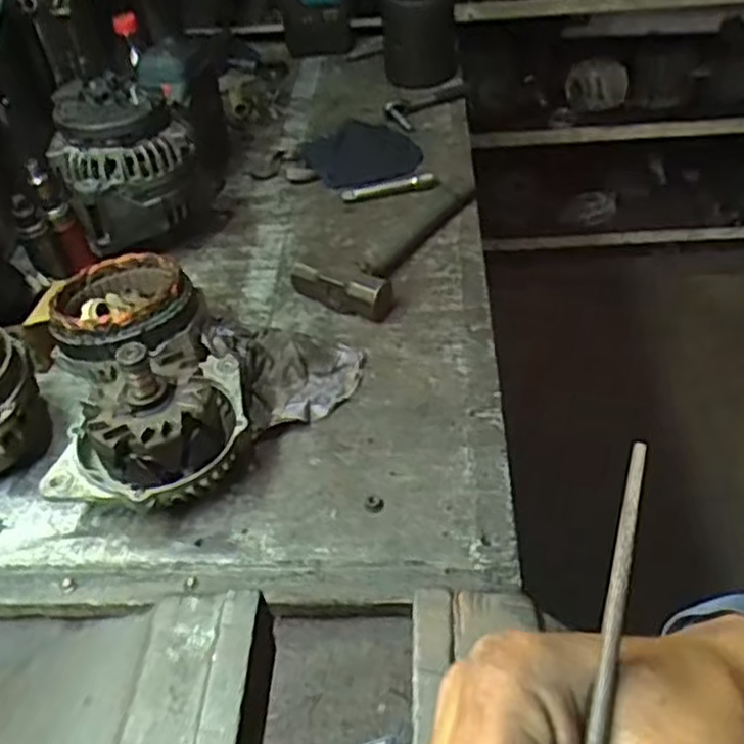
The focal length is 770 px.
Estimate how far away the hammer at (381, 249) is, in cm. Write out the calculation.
Opposite edges: (440, 182), (345, 314)
Real span parallel to the image plane ~ 18.6 cm
Apparent span = sqrt((440 - 345)**2 + (314 - 182)**2) = 163 px
Depth = focal length * real span / apparent span = 770 * 18.6 / 163 = 87.9 cm
